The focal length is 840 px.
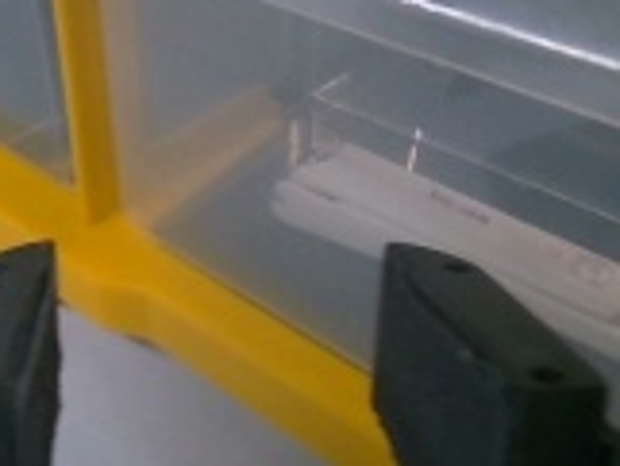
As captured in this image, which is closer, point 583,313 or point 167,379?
point 583,313

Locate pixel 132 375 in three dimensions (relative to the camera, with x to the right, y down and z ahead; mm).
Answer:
(-38, 30, 173)

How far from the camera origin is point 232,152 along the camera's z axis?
0.479ft

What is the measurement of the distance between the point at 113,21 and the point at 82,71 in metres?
0.012

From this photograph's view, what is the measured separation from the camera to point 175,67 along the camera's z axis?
0.142 metres

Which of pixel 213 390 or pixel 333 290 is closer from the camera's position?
pixel 333 290

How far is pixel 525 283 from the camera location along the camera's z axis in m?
0.099

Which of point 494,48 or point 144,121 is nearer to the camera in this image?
point 494,48

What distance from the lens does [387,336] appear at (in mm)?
100

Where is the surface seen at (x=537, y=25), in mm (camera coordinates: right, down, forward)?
(22, -21, 92)

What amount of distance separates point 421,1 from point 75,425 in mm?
108

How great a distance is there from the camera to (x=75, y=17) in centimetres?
14.2

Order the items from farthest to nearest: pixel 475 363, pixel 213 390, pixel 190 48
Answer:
1. pixel 213 390
2. pixel 190 48
3. pixel 475 363

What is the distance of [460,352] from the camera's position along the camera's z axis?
83mm

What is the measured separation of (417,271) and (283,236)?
0.180ft

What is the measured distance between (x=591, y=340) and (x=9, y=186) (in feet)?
0.421

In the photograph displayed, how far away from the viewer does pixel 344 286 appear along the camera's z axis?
0.470ft

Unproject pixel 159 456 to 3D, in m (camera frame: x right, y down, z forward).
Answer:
(-0.029, 0.043, 0.158)

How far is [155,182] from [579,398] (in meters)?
0.103

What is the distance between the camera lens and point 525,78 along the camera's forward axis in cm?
9.6

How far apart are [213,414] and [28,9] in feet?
0.288

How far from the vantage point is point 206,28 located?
0.441ft

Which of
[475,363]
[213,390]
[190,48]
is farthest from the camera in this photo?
[213,390]
